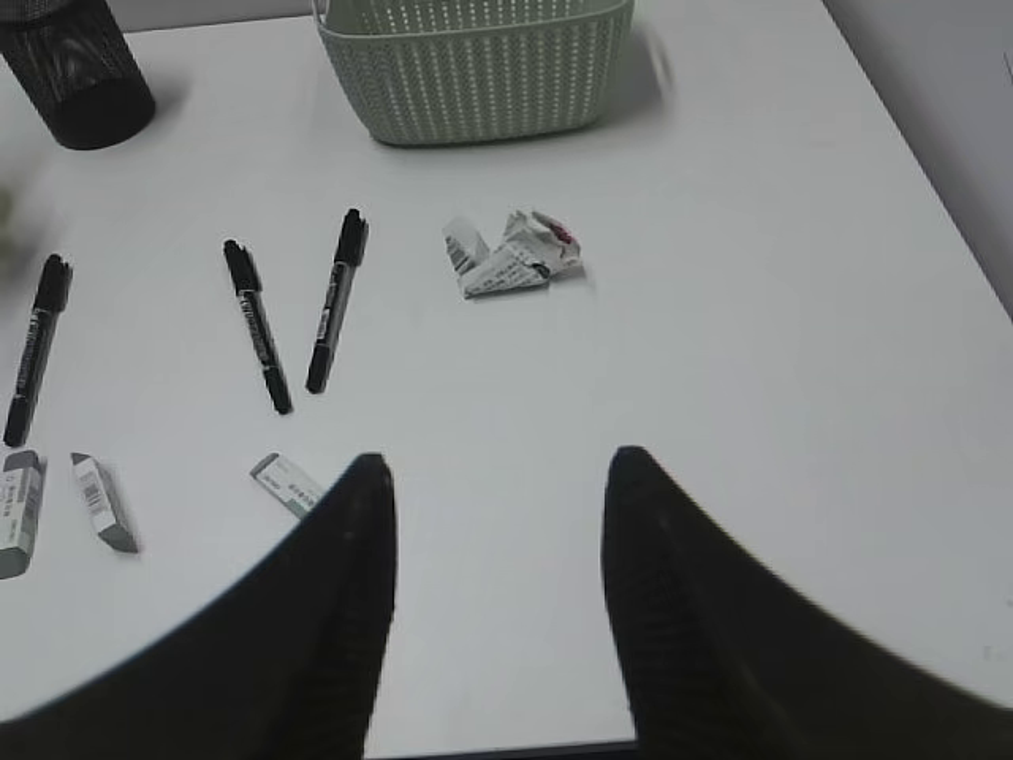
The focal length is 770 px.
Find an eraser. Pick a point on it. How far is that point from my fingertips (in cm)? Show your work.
Where the fingertips would meet: at (502, 514), depth ≈ 12.1 cm
Eraser: at (293, 486), depth ≈ 36.6 cm
Ahead = object depth − fingertip depth = 36.6 − 12.1 = 24.5 cm
Right of the fingertips ≈ -10.1 cm
Down from the fingertips ≈ 3.8 cm
Total distance = √(ahead² + right² + down²) = √(24.5² + (-10.1)² + 3.8²) = 26.8 cm
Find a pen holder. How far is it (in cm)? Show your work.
Pixel: (72, 64)
Opposite edges: (24, 90), (124, 40)
Size in pixels = √((124 − 24)² + (90 − 40)²) = 112 px
True size ≈ 7.6 cm
Distance from the camera = focal length × true size ÷ size in pixels = 770 × 7.6 ÷ 112 = 52.2 cm
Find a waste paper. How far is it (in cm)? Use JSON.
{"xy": [510, 254], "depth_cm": 43.8}
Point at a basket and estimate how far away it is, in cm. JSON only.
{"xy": [477, 72], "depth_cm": 47.7}
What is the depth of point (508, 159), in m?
0.52
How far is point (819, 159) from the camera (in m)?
0.49
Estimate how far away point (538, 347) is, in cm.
41.9
